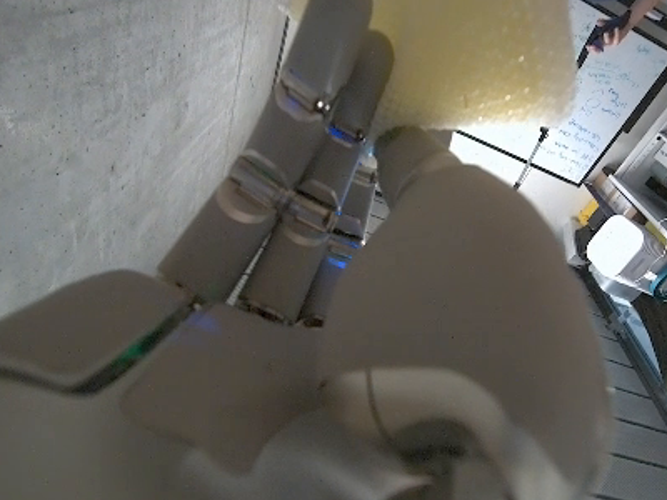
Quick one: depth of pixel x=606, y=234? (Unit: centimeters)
Around 194 centimeters
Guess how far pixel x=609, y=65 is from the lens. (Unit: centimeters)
Around 175 centimeters
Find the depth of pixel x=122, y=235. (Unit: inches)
Around 41 inches
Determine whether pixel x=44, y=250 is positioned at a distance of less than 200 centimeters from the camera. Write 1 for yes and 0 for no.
1
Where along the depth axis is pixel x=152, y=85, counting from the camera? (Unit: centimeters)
Around 93 centimeters
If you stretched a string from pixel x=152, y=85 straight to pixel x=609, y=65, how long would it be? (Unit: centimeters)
Around 213 centimeters
